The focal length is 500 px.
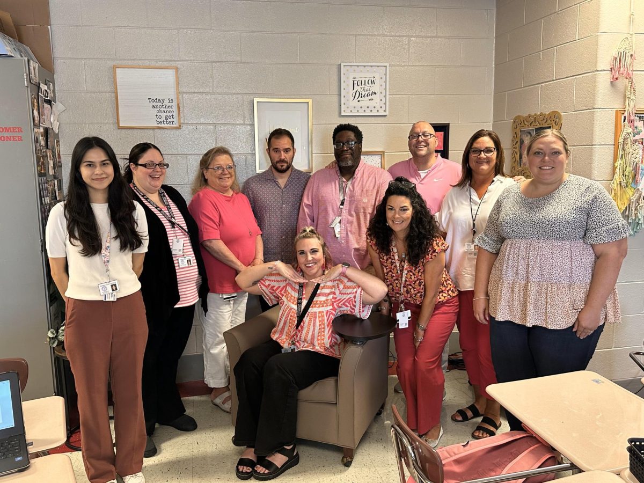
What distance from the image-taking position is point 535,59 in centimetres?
334

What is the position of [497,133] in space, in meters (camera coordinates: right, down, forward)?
(1.35, -0.83, 3.81)

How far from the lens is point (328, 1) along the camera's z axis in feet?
11.4

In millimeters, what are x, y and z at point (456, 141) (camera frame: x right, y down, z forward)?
(1035, -763, 3801)

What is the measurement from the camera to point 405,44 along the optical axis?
143 inches

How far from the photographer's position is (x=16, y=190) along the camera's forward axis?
2.59m

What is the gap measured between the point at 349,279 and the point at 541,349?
3.18 ft

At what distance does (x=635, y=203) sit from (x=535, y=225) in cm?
119

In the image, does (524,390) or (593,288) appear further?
(593,288)

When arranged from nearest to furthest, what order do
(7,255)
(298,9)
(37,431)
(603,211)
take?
(37,431) < (603,211) < (7,255) < (298,9)

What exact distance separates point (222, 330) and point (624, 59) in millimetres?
2816

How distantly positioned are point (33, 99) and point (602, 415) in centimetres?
300

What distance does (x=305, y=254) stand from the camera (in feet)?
8.48

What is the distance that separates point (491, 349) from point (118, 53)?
2.90 meters

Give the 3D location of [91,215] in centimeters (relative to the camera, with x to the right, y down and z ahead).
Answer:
(-98, -11, 210)

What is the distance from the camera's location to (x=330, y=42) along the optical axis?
3516 millimetres

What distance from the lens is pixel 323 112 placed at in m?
3.57

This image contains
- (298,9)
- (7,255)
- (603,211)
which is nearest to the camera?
(603,211)

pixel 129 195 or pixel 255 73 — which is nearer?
pixel 129 195

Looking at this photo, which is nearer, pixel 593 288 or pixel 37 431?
pixel 37 431

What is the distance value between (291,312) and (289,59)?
1841mm

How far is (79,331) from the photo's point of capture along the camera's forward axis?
2104 mm

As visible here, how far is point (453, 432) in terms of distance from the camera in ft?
9.35
